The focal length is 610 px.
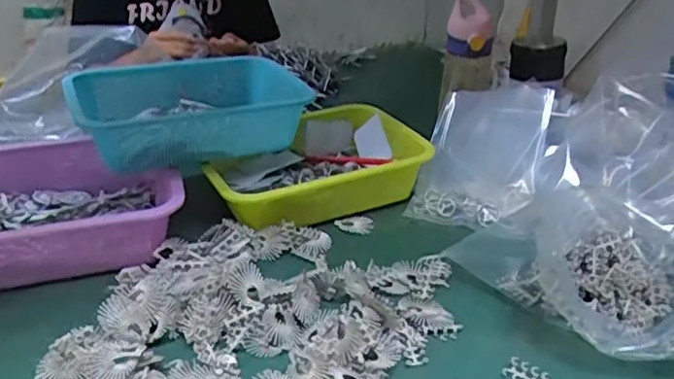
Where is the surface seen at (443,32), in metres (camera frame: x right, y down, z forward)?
(0.355, -0.523, 2.020)

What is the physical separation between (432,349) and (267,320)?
148mm

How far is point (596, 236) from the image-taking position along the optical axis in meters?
0.587

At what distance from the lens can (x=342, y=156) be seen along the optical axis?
80.9 cm

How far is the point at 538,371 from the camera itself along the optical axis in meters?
0.498

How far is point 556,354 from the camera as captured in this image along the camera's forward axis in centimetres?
52.0

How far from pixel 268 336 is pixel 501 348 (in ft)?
0.670

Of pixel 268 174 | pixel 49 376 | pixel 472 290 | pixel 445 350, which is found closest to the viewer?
pixel 49 376

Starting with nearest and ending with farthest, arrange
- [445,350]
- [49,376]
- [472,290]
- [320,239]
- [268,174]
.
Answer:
[49,376], [445,350], [472,290], [320,239], [268,174]

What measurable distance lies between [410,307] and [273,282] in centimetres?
13.7

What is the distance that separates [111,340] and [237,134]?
278 millimetres

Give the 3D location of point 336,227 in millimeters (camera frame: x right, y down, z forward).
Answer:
(-1, 45, 707)

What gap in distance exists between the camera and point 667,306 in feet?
1.847

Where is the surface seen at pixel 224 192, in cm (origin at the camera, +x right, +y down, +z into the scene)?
(-12.1, 0.4, 65.1)

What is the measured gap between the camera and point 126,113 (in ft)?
2.554

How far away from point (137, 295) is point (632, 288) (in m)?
0.457

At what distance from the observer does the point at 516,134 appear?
30.76 inches

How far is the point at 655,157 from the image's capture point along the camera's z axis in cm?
70.7

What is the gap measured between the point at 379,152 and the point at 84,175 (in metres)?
0.380

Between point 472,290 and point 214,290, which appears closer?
point 214,290

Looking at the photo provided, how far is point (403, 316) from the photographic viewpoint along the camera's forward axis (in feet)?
1.814

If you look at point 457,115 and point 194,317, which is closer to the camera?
point 194,317

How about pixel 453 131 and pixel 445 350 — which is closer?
pixel 445 350
